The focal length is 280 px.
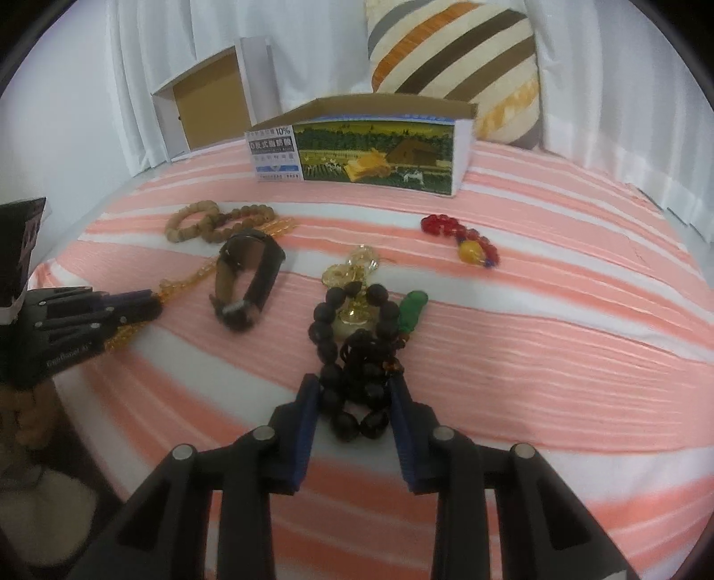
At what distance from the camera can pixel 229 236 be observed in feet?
0.795

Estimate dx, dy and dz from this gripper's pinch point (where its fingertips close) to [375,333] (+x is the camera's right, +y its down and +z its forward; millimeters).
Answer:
(11, -24, 6)

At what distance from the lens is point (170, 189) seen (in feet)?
1.424

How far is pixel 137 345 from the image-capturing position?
15.8cm

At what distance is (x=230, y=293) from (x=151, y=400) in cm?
9.2

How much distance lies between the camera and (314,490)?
96mm

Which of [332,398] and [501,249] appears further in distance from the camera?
[501,249]

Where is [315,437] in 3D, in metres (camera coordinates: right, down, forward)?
(-0.016, 0.059, 0.112)

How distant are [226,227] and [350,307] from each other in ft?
0.653

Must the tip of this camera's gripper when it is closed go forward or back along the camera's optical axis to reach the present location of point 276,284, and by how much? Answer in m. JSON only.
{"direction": "forward", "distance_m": 0.058}

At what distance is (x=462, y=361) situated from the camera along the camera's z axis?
0.434 ft

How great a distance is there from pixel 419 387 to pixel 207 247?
23.1cm

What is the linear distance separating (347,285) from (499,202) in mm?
219

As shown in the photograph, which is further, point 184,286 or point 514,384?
point 184,286

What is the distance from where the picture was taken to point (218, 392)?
131 mm

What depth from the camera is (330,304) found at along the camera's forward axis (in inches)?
5.66

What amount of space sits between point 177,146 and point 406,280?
1.068m

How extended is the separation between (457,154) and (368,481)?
10.77 inches

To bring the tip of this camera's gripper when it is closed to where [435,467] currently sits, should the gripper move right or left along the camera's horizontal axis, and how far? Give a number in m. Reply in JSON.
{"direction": "right", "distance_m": 0.022}

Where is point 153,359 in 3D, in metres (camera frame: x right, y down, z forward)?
(-0.136, 0.035, 0.149)

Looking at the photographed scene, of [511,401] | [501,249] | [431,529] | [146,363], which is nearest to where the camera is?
[431,529]

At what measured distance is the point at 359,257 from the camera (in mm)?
189

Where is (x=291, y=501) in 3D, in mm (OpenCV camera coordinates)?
(-26, 82, 92)

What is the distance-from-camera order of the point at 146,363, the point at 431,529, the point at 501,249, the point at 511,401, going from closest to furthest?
the point at 431,529, the point at 511,401, the point at 146,363, the point at 501,249

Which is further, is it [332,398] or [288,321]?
[288,321]

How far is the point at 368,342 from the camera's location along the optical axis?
0.405 ft

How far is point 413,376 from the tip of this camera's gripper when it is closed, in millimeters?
29
